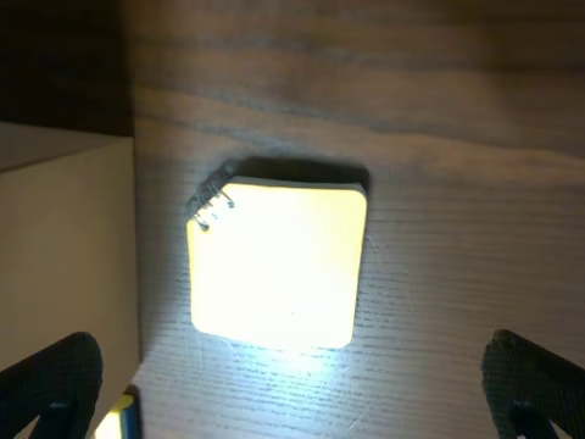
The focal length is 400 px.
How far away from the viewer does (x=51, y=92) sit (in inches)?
7.13

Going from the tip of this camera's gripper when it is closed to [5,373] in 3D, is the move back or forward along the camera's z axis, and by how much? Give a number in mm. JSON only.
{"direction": "back", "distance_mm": 24}

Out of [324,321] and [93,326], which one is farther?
[324,321]

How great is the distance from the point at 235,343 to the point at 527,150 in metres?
0.167

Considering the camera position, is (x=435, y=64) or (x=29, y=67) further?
(x=29, y=67)

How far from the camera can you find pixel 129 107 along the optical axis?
179 mm

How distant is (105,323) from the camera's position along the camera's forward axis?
0.585 feet

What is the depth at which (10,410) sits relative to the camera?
6.7 cm

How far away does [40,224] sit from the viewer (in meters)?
0.129

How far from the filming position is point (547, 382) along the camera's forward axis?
72 millimetres

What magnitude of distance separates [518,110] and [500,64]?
20 mm

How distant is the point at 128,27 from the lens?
0.167 m

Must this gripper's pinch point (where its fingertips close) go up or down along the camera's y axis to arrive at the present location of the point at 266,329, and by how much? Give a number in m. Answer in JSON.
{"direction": "down", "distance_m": 0.020}

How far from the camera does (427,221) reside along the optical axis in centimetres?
17.9

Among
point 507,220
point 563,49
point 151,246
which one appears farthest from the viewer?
point 151,246

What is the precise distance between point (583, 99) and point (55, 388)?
196mm

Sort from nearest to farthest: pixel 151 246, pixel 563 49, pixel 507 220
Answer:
pixel 563 49, pixel 507 220, pixel 151 246

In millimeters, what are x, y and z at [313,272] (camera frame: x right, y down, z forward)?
(10, 24, 180)

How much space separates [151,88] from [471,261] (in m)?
0.164

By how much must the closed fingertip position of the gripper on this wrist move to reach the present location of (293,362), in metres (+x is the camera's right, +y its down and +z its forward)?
(0.002, 0.043, 0.119)

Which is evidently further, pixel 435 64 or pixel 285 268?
pixel 285 268

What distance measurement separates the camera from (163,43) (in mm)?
167

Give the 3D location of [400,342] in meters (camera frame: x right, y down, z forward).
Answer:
(0.055, 0.062, 0.201)

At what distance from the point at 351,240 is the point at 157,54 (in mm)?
117

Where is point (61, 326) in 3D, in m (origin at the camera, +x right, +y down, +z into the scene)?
(-0.086, 0.040, 0.146)

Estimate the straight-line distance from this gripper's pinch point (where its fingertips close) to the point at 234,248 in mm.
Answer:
90

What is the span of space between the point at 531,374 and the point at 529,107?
0.398 feet
